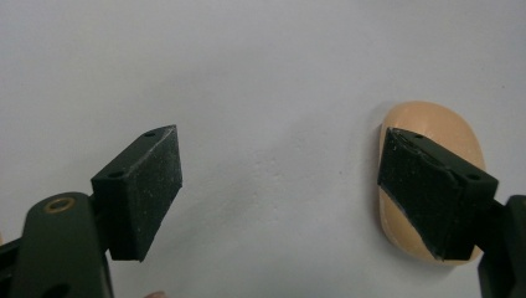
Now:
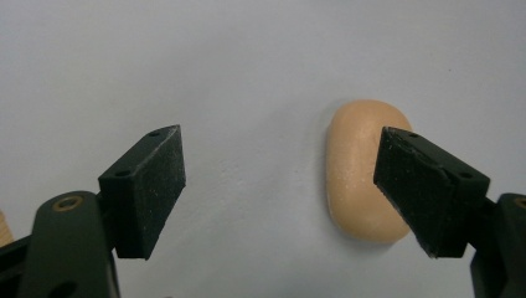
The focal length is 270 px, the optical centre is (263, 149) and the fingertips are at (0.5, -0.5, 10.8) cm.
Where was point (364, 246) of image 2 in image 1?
[423, 267]
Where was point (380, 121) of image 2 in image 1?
[436, 124]
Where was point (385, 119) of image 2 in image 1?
[441, 124]
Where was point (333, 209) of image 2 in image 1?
[387, 218]
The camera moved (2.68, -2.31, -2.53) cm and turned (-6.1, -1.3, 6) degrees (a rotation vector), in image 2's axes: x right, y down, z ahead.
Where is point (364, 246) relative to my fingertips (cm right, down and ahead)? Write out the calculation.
Same point in image 1: (423, 267)
Lens distortion: small
Corrected for the turn = (423, 267) rotated by (6.1, 1.3, -6) degrees = (435, 219)
Disparity in x = 435 - 364 = 71 px
Pixels from centre = 435 - 263 = 172 px
Depth = (focal length * move right - pixels from centre * move ahead) / disparity = (270 * 2.68 - 172 * (-2.53)) / 71 = (723.6 - (-435.16)) / 71 = 1158.76 / 71 = 16.3 cm
Right of the camera = (x - centre x) * depth / focal length = (364 - 263) * 16.3 / 270 = 6.1 cm
Down from the camera = (y - centre y) * depth / focal length = (246 - 149) * 16.3 / 270 = 5.9 cm
From the fingertips = (right, down, depth) - fingertips = (6.1, 5.9, 16.3) - (0.5, -0.5, 10.8) = (5.6, 6.4, 5.5) cm
Would closing now pinch that exact spot? no
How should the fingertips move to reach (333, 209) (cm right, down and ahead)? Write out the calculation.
Same point in image 1: (387, 218)
Lens distortion: small
Corrected for the turn = (387, 218) rotated by (6.1, 1.3, -6) degrees = (397, 175)
Disparity in x = 397 - 333 = 64 px
Pixels from centre = 397 - 263 = 134 px
Depth = (focal length * move right - pixels from centre * move ahead) / disparity = (270 * 2.68 - 134 * (-2.53)) / 64 = (723.6 - (-339.02)) / 64 = 1062.62 / 64 = 16.6 cm
Right of the camera = (x - centre x) * depth / focal length = (333 - 263) * 16.6 / 270 = 4.3 cm
Down from the camera = (y - centre y) * depth / focal length = (209 - 149) * 16.6 / 270 = 3.7 cm
From the fingertips = (right, down, depth) - fingertips = (4.3, 3.7, 16.6) - (0.5, -0.5, 10.8) = (3.8, 4.2, 5.8) cm
Would closing now pinch that exact spot? no
